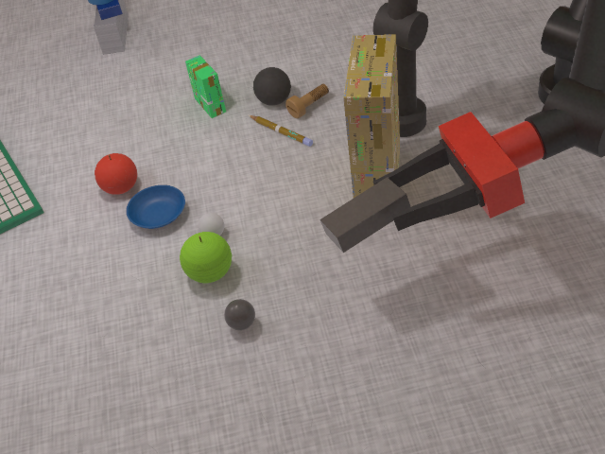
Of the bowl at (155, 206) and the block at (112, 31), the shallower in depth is the bowl.
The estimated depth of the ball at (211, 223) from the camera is 1.25 metres.
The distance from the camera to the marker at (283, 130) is 1.41 metres.
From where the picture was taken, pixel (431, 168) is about 1.13 metres away.
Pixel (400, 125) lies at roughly 1.36 metres from the camera.
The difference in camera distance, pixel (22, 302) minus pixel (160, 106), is -0.29 metres.
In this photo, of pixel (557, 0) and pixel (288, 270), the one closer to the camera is pixel (288, 270).
